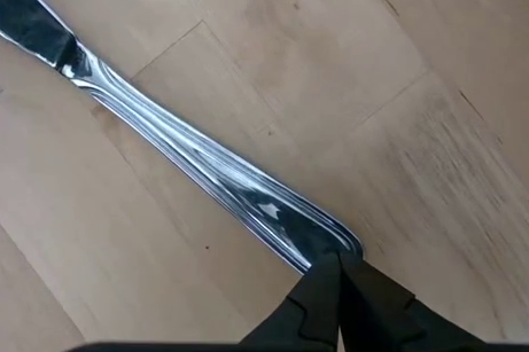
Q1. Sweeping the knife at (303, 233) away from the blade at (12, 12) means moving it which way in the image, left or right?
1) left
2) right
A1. 2

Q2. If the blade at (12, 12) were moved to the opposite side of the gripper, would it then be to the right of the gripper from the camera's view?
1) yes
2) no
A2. 1

